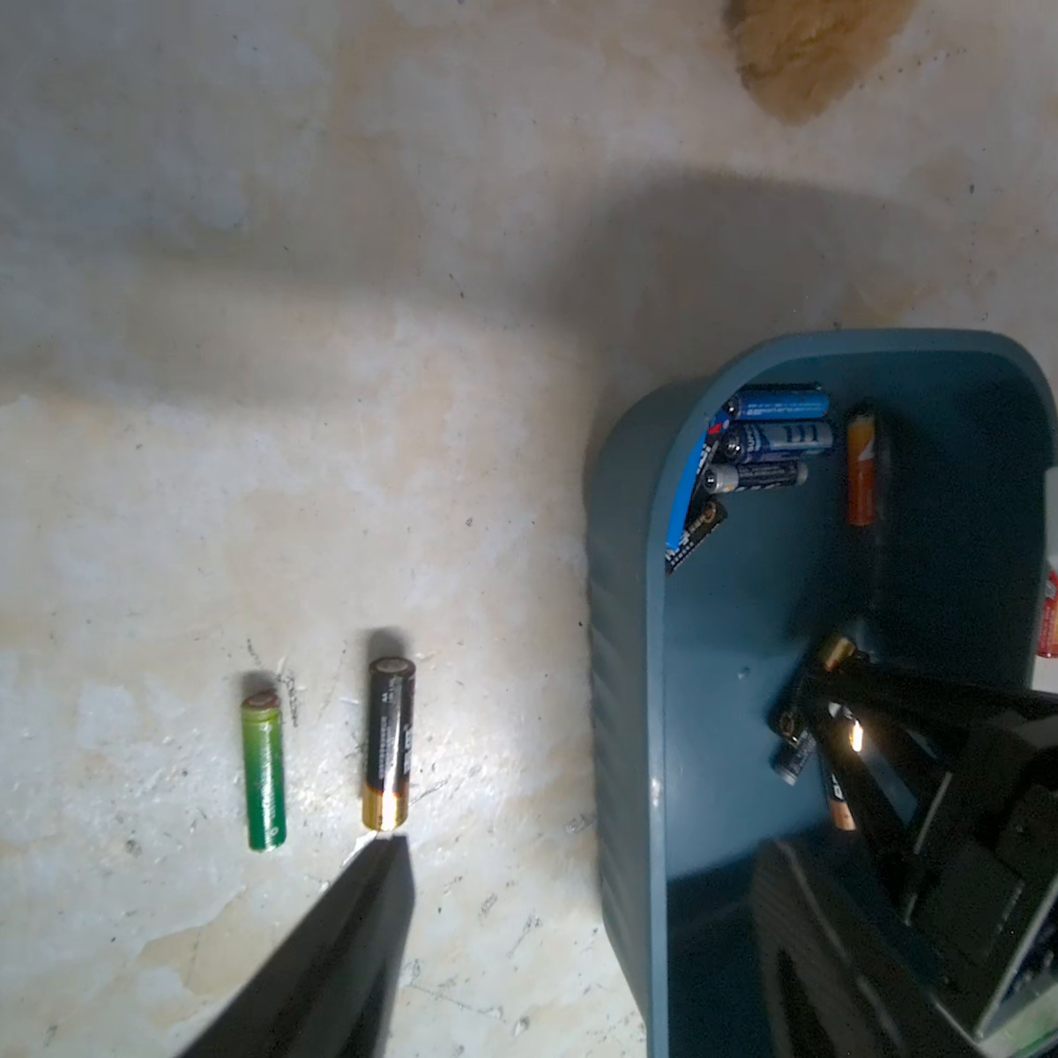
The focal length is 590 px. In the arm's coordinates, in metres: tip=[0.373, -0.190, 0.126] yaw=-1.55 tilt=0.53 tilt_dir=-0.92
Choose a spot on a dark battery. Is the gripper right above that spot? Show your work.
Dark battery: pixel (388, 670)
Where the gripper would land: (455, 642)
Gap right in the image ≈ -0.021 m
Gap up in the image ≈ -0.003 m
Image right, in the arm's axes = (cos(yaw), sin(yaw)) = (cos(-1.55), sin(-1.55)) = (0.021, -1.000)
Image up, in the arm's axes = (-sin(yaw), cos(yaw)) = (1.000, 0.021)
Move = gap right × image right + gap up × image up = -0.021 × (0.021, -1.000) + (-0.003) × (1.000, 0.021) = (-0.003, 0.021) m
Target = tip + move = (0.373, -0.190) + (-0.003, 0.021) = (0.370, -0.169) m
Length of the move = √((-0.003)² + 0.021²) = 0.021 m
Lined up (within 0.02 m)? 0.021 ≥ 0.02, so no
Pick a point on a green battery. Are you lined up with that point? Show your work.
Green battery: pixel (264, 762)
Where the gripper would land: (455, 642)
Gap right in the image ≈ -0.055 m
Gap up in the image ≈ -0.023 m
Image right, in the arm's axes = (cos(yaw), sin(yaw)) = (cos(-1.55), sin(-1.55)) = (0.021, -1.000)
Image up, in the arm's axes = (-sin(yaw), cos(yaw)) = (1.000, 0.021)
Move = gap right × image right + gap up × image up = -0.055 × (0.021, -1.000) + (-0.023) × (1.000, 0.021) = (-0.024, 0.055) m
Target = tip + move = (0.373, -0.190) + (-0.024, 0.055) = (0.349, -0.135) m
Length of the move = √((-0.024)² + 0.055²) = 0.060 m
Lined up (within 0.02 m)? 0.060 ≥ 0.02, so no
